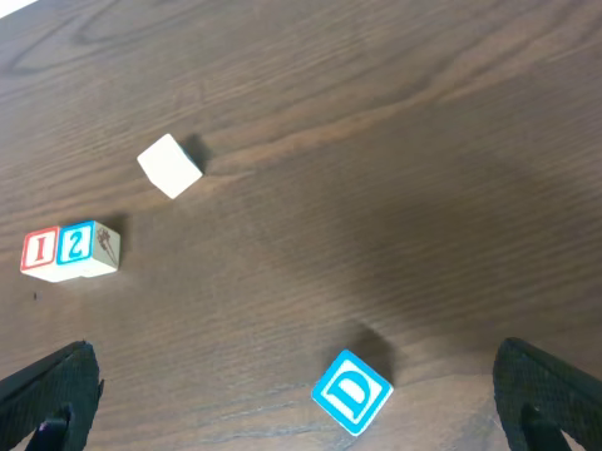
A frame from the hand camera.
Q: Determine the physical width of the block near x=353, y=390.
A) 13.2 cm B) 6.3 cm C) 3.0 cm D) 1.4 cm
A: C
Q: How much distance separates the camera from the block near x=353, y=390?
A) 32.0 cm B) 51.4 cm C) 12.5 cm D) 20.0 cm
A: D
